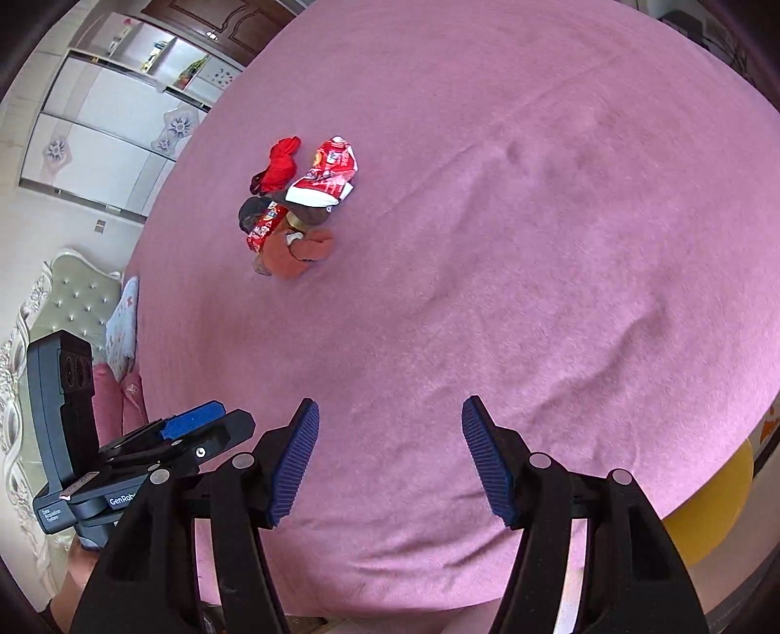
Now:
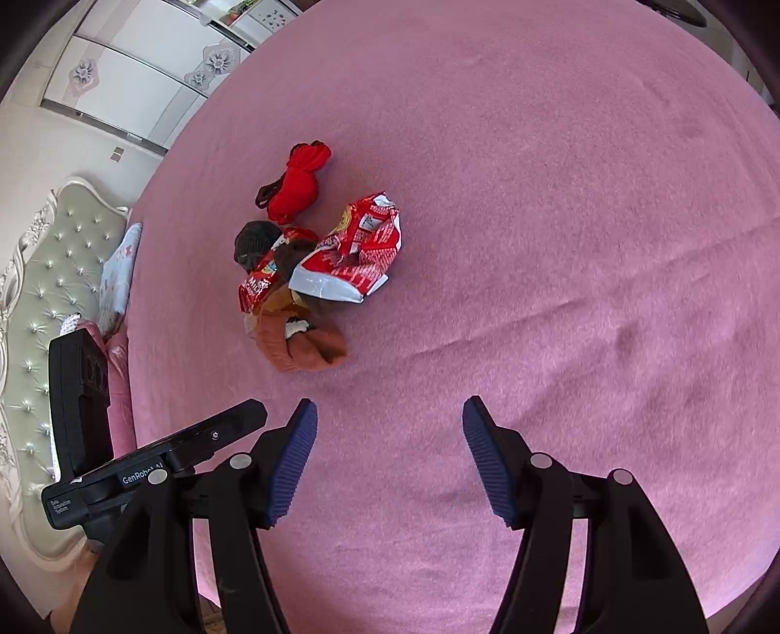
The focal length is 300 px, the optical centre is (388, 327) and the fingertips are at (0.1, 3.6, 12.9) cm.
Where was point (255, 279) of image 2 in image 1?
[259, 226]
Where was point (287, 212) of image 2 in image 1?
[277, 182]
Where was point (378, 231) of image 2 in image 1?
[339, 158]
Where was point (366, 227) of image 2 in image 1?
[332, 161]
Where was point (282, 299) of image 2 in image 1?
[281, 229]
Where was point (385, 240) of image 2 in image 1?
[345, 163]
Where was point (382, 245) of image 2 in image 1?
[344, 167]
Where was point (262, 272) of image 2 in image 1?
[263, 220]
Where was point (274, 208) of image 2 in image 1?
[266, 182]
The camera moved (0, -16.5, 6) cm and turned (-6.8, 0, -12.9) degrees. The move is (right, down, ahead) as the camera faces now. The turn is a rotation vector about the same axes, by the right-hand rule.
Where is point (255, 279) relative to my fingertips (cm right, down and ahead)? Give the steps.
Same point in image 1: (259, 226)
Lens distortion: too large to triangulate
Depth ≈ 28.6 cm
Right of the camera ≈ -13.8 cm
Down from the camera ≈ -4.9 cm
Offset = (right, down, depth) − fingertips = (-13.8, -4.9, 28.6) − (0.1, 3.6, 12.9) = (-13.9, -8.5, 15.7) cm
Between the fingers? no
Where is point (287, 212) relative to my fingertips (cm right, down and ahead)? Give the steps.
Same point in image 1: (277, 182)
Lens distortion: too large to triangulate
Depth ≈ 29.1 cm
Right of the camera ≈ -10.9 cm
Down from the camera ≈ -12.2 cm
Offset = (right, down, depth) − fingertips = (-10.9, -12.2, 29.1) − (0.1, 3.6, 12.9) = (-11.0, -15.8, 16.2) cm
Between the fingers? no
